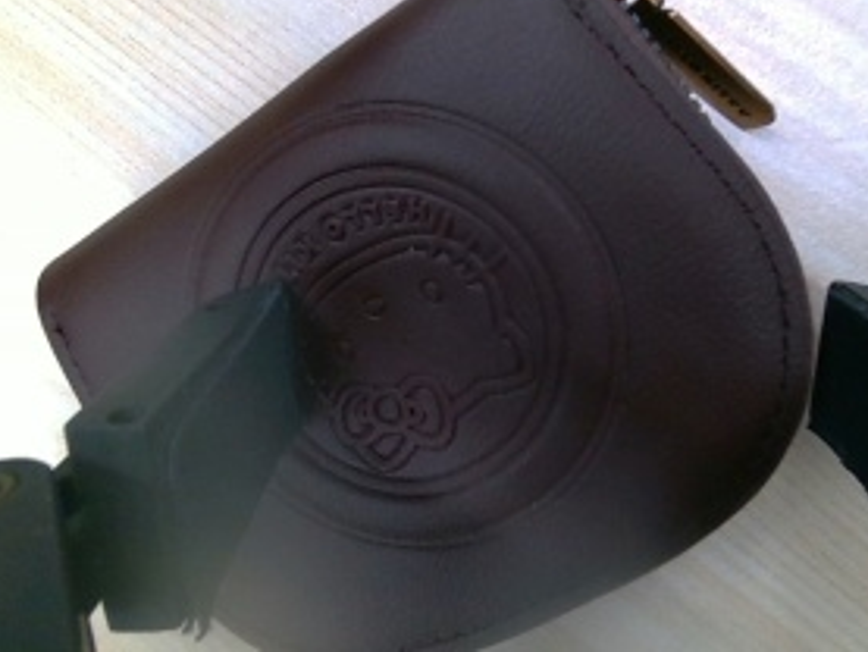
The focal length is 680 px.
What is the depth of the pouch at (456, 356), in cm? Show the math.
True size ≈ 8.5 cm
Edges: (269, 103), (621, 580)
Size in pixels = √((621 − 269)² + (580 − 103)²) = 593 px
Distance = focal length × true size / size in pixels = 680 × 8.5 / 593 = 9.7 cm
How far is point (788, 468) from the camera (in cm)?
11.8
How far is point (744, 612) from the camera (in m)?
0.12
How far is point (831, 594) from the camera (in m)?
0.12
